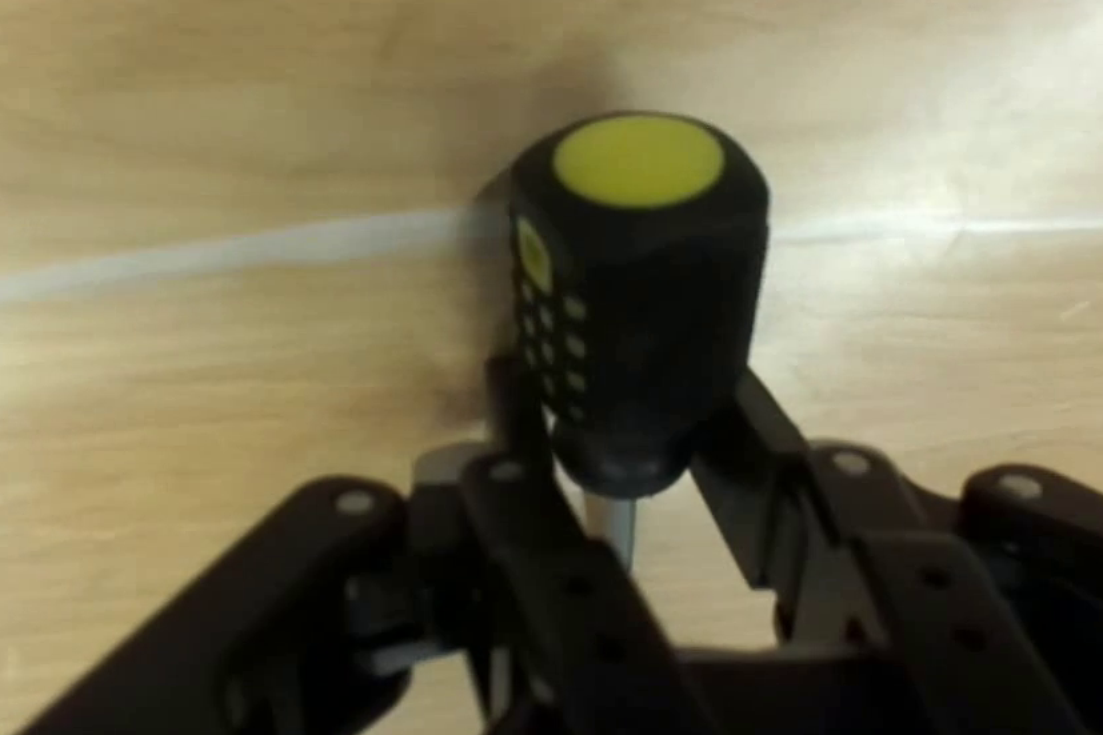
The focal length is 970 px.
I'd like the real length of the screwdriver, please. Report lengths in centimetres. 5.9
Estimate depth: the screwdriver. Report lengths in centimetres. 12.4
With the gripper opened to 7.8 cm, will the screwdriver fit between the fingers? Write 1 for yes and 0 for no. 1
